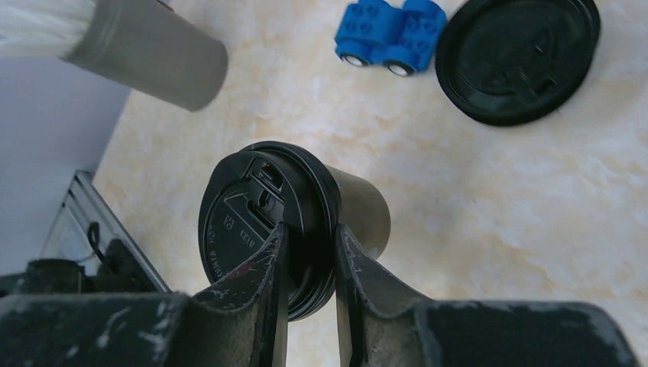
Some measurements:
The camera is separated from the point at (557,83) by 8 in.
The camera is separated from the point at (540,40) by 8 in.
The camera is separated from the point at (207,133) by 17 in.
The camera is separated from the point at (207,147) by 17 in.
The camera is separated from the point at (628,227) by 8 in.
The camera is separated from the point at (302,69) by 14 in.
